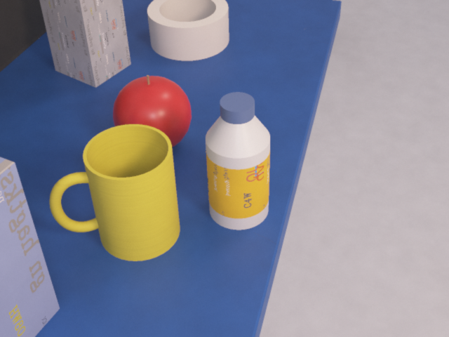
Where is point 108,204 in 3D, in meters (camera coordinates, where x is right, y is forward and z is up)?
(-0.099, 0.551, -0.031)

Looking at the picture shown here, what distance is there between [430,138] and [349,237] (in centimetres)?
52.9

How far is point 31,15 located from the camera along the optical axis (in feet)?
2.842

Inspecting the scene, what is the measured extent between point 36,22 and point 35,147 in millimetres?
244

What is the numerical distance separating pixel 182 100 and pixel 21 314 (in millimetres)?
278

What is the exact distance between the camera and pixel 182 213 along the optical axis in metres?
0.638

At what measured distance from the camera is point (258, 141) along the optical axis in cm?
56.6

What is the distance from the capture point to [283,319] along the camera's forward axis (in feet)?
5.086

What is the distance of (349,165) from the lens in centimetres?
197.2

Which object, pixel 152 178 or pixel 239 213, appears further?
pixel 239 213

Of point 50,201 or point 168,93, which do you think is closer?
point 50,201

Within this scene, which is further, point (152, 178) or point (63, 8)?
point (63, 8)

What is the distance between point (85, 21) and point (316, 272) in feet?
3.535

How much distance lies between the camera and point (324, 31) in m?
0.906

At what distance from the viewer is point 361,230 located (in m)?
1.764

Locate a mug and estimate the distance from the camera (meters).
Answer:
(130, 202), 0.545 meters

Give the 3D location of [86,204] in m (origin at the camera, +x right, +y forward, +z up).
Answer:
(-0.138, 0.651, -0.036)

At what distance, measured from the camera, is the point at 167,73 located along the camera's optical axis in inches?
32.81
